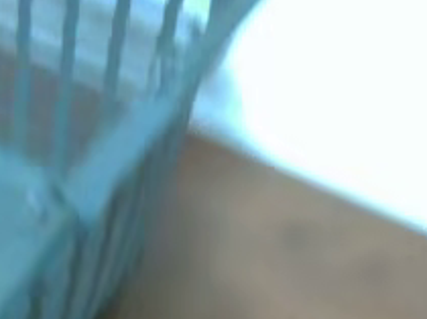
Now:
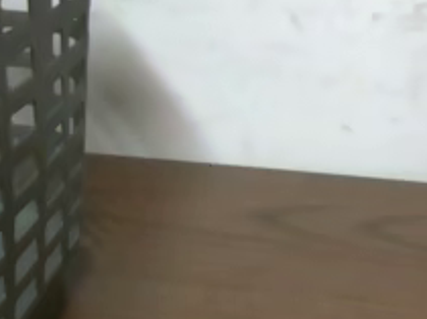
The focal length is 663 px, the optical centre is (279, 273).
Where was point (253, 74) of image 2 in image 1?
[323, 101]
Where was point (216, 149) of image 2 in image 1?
[274, 143]
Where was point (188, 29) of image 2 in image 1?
[280, 48]
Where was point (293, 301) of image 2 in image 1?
out of view
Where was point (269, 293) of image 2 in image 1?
out of view
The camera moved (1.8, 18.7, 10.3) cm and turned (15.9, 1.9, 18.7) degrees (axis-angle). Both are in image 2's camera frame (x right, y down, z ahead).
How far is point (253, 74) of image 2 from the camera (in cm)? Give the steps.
Match in image 1: (323, 101)
Lens distortion: small
Corrected for the turn = (323, 101) rotated by (-15.9, -1.9, -18.7) degrees = (274, 284)
Disparity in y = 284 - 74 = 210 px
Pixels from centre = 284 - 273 = 11 px
Depth = (focal length × move down - pixels from centre × move ahead) / disparity = (663 × 18.7 - 11 × 10.3) / 210 = (12398.1 - 113.3) / 210 = 12284.8 / 210 = 58.5 cm
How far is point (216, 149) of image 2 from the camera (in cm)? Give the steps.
Match in image 1: (274, 143)
Lens distortion: small
Corrected for the turn = (274, 143) rotated by (-15.9, -1.9, -18.7) degrees = (241, 337)
Disparity in y = 337 - 149 = 188 px
Pixels from centre = 337 - 273 = 64 px
Depth = (focal length × move down - pixels from centre × move ahead) / disparity = (663 × 18.7 - 64 × 10.3) / 188 = (12398.1 - 659.2) / 188 = 11738.9 / 188 = 62.4 cm
